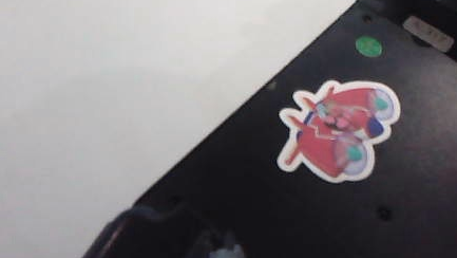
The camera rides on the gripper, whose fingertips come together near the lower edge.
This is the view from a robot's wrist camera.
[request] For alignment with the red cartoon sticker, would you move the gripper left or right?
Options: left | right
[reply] right
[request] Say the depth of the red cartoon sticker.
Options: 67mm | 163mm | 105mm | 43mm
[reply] 163mm
